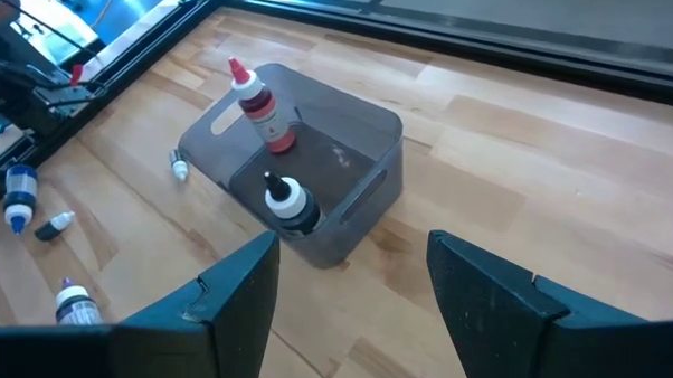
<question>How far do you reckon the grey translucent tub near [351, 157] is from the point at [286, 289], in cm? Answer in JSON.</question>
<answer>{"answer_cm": 15.2}</answer>
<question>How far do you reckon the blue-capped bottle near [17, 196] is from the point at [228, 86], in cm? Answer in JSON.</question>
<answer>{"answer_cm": 31.5}</answer>
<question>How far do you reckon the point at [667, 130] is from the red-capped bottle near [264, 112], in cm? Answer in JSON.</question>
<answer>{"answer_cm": 36.1}</answer>
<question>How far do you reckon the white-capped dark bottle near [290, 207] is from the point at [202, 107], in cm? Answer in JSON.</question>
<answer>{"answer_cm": 33.2}</answer>
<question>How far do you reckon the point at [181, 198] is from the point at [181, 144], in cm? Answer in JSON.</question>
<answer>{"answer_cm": 9.6}</answer>
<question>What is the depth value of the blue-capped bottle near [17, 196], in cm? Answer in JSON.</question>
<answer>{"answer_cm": 46.7}</answer>
